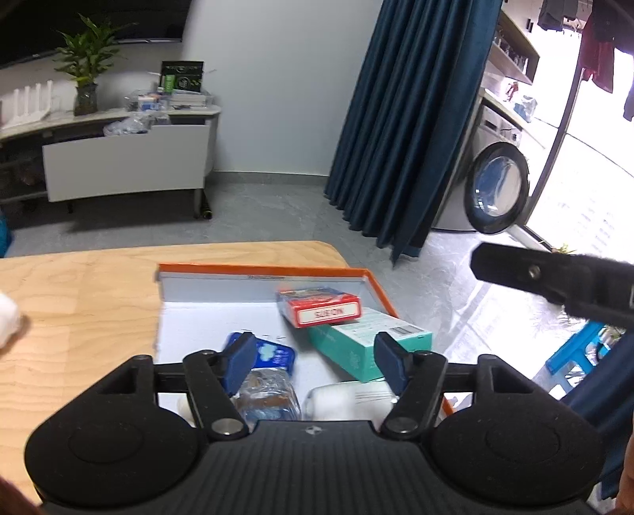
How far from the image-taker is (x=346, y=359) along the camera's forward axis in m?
0.219

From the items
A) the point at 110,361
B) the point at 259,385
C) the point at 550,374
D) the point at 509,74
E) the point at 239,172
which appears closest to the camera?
the point at 259,385

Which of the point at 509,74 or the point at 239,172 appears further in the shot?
the point at 509,74

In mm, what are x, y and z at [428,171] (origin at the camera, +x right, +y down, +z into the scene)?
(426, -380, 1023)

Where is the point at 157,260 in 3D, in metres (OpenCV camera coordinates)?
(-0.196, -0.014, 0.330)

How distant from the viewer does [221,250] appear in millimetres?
379

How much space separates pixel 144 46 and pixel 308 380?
1.441 meters

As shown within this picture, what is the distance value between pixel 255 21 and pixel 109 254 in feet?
4.280

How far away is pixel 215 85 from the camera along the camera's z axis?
1.133m

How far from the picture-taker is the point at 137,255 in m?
0.328

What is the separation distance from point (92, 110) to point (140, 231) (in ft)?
1.791

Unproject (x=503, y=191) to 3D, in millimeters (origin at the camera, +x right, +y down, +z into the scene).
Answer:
(1129, -480, 1474)

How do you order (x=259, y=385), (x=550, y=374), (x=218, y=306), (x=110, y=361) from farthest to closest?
1. (x=550, y=374)
2. (x=218, y=306)
3. (x=110, y=361)
4. (x=259, y=385)

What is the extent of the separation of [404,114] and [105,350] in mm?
1241

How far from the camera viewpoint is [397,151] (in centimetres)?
113.3

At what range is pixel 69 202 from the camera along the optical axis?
0.943 meters

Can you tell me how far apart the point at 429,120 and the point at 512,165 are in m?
0.677

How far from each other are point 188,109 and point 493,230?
1441mm

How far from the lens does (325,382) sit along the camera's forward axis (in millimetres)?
252

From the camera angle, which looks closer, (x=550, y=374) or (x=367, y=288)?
(x=367, y=288)

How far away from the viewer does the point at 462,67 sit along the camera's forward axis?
0.793m

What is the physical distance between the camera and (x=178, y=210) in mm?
1186

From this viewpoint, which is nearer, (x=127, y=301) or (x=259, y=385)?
(x=259, y=385)
